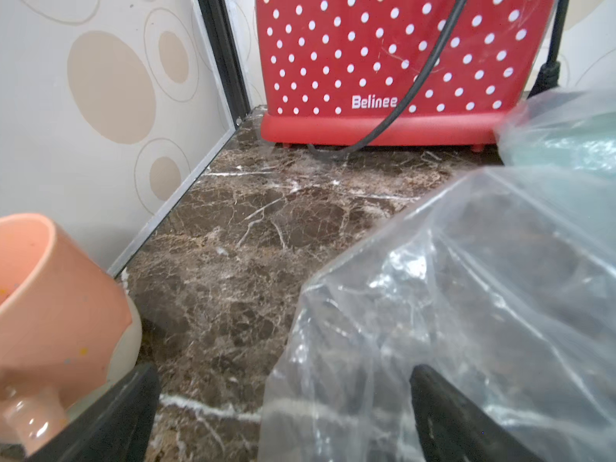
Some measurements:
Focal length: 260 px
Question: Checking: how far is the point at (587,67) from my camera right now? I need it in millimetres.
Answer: 373 millimeters

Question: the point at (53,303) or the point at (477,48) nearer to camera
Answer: The point at (53,303)

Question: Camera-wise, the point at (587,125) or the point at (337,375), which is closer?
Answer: The point at (337,375)

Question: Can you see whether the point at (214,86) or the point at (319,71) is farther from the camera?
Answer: The point at (214,86)

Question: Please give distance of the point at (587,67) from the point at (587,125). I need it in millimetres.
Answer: 247 millimeters

